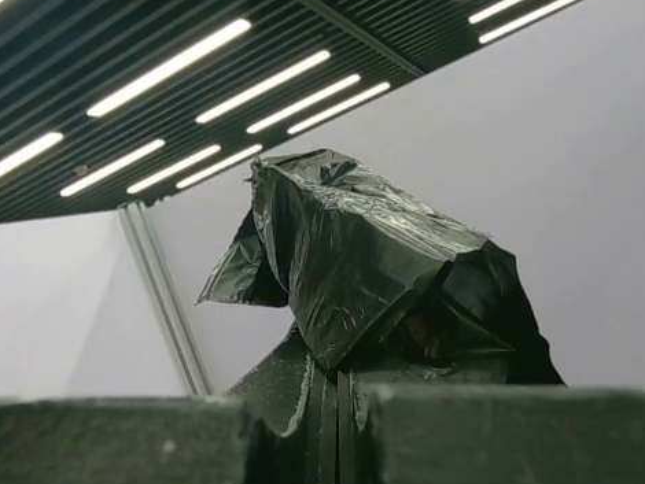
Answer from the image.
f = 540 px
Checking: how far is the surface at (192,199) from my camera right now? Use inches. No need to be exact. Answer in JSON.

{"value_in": 36}

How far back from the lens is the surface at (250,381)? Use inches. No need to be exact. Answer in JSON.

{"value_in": 3}

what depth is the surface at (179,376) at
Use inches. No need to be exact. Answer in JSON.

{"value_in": 37}

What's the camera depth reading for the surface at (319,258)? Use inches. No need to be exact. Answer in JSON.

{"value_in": 4}

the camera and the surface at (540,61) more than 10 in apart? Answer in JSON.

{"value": true}

